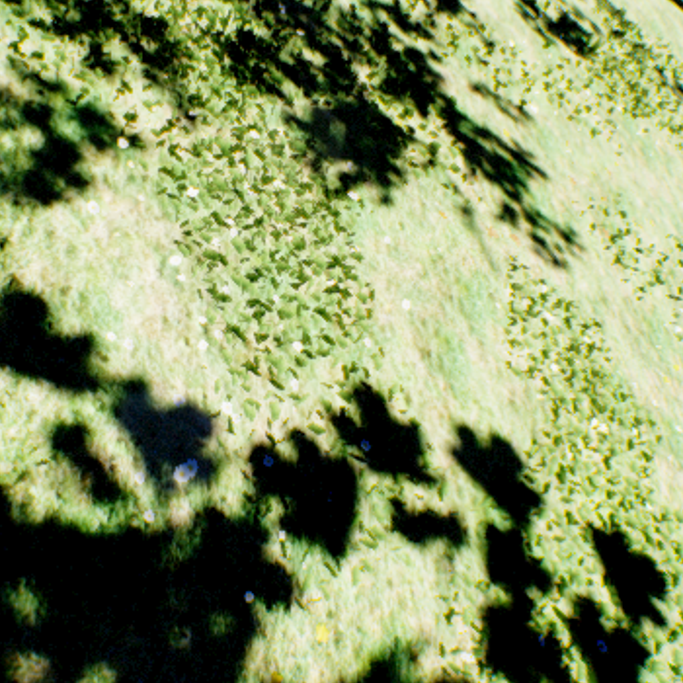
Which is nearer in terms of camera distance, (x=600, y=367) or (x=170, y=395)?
(x=170, y=395)

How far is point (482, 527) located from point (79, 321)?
3.21 m

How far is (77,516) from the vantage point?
122 inches

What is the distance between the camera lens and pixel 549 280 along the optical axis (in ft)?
22.4

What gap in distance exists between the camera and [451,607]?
438 centimetres

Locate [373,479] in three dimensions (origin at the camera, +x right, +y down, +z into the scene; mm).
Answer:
(184, 897, 4400)

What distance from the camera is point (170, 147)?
4.26 meters

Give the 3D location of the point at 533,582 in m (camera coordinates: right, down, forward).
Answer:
(1.33, 1.70, 5.01)

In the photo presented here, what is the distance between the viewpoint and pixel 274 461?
3949 mm

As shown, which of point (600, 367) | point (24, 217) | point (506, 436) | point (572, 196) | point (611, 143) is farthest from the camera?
point (611, 143)

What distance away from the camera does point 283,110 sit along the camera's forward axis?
5.23 meters

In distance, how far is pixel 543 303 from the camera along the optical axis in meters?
6.48

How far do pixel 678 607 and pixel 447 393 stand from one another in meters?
2.73

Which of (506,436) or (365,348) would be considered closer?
(365,348)

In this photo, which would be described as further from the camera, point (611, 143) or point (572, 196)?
point (611, 143)

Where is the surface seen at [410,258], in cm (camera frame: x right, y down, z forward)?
(58, -74, 555)

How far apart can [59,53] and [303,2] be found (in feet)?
9.94

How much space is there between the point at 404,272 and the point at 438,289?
377 millimetres

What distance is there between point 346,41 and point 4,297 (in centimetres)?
451

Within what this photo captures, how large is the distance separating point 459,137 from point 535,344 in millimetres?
2333

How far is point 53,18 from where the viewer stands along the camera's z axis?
4.00m

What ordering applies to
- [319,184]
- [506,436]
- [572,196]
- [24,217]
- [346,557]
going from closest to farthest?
1. [24,217]
2. [346,557]
3. [319,184]
4. [506,436]
5. [572,196]

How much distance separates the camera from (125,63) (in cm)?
430
